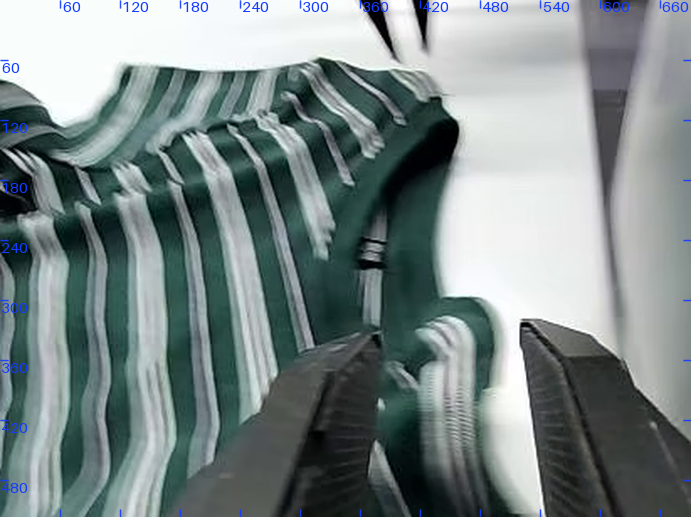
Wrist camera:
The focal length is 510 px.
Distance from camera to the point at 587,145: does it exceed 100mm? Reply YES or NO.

YES

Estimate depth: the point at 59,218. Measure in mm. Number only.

263

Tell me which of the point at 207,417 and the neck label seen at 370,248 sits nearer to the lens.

point at 207,417

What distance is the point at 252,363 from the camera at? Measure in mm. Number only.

206

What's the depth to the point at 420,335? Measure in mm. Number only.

191

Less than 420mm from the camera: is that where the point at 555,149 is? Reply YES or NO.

YES

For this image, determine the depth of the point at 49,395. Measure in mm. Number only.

212

